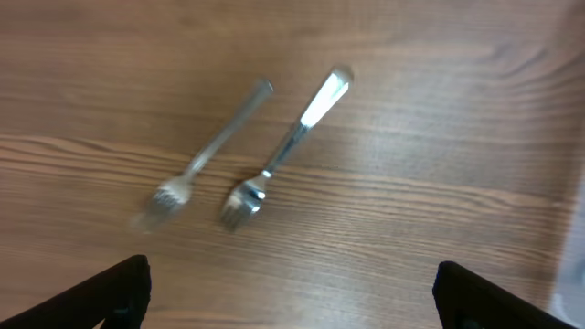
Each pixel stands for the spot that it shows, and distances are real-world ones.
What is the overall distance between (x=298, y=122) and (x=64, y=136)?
9.08 inches

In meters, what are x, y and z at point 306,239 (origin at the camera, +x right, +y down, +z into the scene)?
(0.013, 0.071, 0.283)

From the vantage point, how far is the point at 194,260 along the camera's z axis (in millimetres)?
296

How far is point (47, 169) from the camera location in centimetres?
29.5

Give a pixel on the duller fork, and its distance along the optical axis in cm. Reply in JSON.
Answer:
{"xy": [212, 145], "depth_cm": 27.7}

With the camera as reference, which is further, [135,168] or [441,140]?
[135,168]

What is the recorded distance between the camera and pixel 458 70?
251 mm

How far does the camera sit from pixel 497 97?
0.251 meters

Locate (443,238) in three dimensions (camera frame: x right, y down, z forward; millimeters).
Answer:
(139, 68, 272)

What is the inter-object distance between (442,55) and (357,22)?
0.077 m

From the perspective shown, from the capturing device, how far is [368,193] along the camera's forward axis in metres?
0.272

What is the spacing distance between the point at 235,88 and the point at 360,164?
0.132 m

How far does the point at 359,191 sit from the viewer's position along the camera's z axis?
0.272 meters

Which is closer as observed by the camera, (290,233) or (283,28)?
(283,28)

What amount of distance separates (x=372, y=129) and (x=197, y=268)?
21.7 cm

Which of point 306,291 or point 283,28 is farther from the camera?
point 306,291

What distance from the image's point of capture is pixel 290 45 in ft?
0.849

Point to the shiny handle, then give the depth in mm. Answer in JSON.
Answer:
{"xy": [292, 145], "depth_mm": 271}

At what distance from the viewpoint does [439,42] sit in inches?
9.79
